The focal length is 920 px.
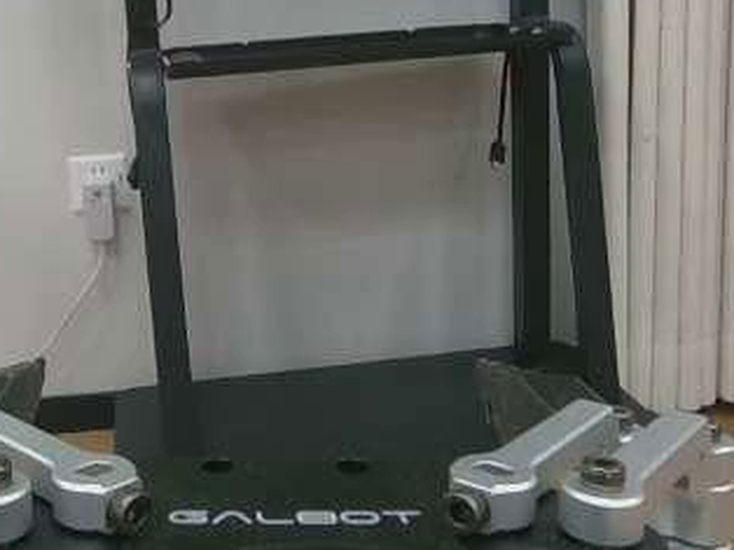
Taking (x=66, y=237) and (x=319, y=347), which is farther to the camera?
(x=319, y=347)

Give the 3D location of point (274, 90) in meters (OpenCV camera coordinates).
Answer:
(-0.133, -0.267, 1.300)

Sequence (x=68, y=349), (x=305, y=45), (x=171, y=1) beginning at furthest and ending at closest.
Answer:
1. (x=68, y=349)
2. (x=171, y=1)
3. (x=305, y=45)

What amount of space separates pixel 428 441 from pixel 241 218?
41.8 cm

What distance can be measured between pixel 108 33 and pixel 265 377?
0.554m

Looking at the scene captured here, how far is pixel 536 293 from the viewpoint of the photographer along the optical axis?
1362 millimetres

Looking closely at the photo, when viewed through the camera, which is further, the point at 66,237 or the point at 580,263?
the point at 66,237

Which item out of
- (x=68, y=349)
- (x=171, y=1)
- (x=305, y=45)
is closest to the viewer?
(x=305, y=45)

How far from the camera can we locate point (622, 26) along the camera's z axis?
1.242m

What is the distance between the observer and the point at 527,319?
4.520 ft

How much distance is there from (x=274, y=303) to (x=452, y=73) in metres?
0.435

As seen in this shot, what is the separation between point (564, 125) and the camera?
45.21 inches

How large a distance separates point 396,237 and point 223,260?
0.871ft

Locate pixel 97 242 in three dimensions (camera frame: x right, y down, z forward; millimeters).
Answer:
(-401, -47, 1327)

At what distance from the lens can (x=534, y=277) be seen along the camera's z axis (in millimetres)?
1354

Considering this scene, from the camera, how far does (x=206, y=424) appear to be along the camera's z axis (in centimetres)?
124.7

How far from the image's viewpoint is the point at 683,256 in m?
1.347

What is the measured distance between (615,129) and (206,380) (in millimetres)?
678

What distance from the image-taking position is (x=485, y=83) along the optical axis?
1371 millimetres

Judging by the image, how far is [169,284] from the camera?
3.461ft

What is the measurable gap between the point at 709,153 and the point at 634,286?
8.13 inches

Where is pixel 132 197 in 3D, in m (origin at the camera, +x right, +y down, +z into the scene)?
(-0.343, -0.111, 1.305)

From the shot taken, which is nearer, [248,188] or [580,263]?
[580,263]
